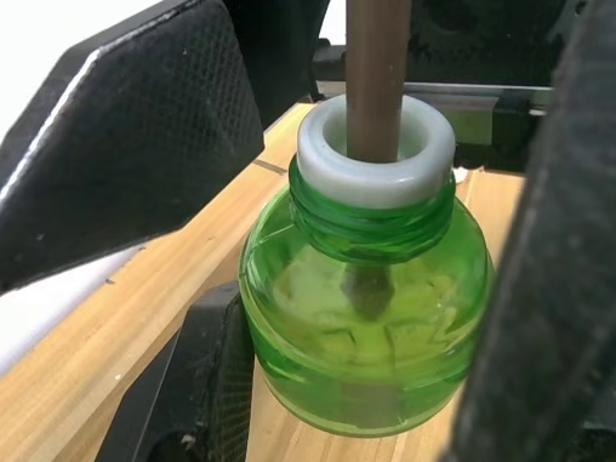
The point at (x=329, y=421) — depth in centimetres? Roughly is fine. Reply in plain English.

The point at (x=329, y=421) appears at a camera distance of 8 cm.

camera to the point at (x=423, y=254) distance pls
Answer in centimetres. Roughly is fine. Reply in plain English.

The photo places the point at (x=423, y=254) at a depth of 7 cm.

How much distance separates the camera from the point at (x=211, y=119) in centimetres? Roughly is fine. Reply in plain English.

The point at (x=211, y=119) sits 8 cm from the camera.

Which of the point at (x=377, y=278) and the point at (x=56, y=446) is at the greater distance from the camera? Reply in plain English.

From the camera's viewpoint, the farther of the point at (x=377, y=278) and the point at (x=56, y=446) is the point at (x=56, y=446).

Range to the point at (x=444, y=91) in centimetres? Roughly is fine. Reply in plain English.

The point at (x=444, y=91) is at a depth of 10 cm.

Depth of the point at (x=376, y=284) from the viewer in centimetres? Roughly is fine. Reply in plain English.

The distance between the lens and the point at (x=376, y=284) is 7 cm.

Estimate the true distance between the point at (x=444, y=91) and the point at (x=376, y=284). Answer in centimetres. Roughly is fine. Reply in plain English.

The vector from the point at (x=444, y=91) to the point at (x=376, y=284) has a length of 5 cm.

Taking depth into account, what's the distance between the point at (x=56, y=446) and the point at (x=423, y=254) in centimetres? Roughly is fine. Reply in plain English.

The point at (x=56, y=446) and the point at (x=423, y=254) are 23 cm apart.

